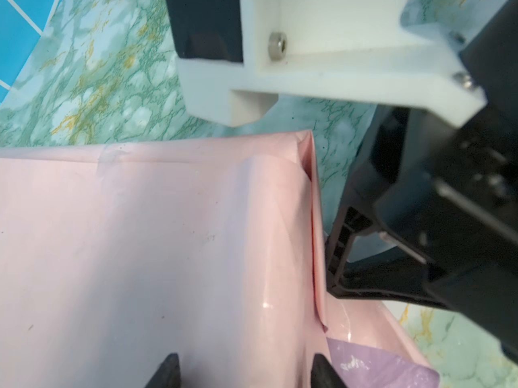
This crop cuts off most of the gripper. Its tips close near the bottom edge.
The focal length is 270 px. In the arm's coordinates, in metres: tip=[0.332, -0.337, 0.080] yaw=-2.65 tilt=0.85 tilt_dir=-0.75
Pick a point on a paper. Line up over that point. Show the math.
Paper: pixel (92, 259)
Going straight down, the gripper lands at: (241, 369)
Gap right in the picture ≈ -0.067 m
Gap up in the picture ≈ 0.039 m
Picture right, in the arm's axes = (cos(yaw), sin(yaw)) = (cos(-2.65), sin(-2.65)) = (-0.882, -0.472)
Picture up, in the arm's axes = (-sin(yaw), cos(yaw)) = (0.472, -0.882)
Move = gap right × picture right + gap up × picture up = -0.067 × (-0.882, -0.472) + 0.039 × (0.472, -0.882) = (0.078, -0.003) m
Goal = tip + move = (0.332, -0.337) + (0.078, -0.003) = (0.410, -0.340) m
Distance to move = √(0.078² + (-0.003)²) = 0.078 m
Lined up before the move (within 0.02 m)? 0.078 ≥ 0.02, so no
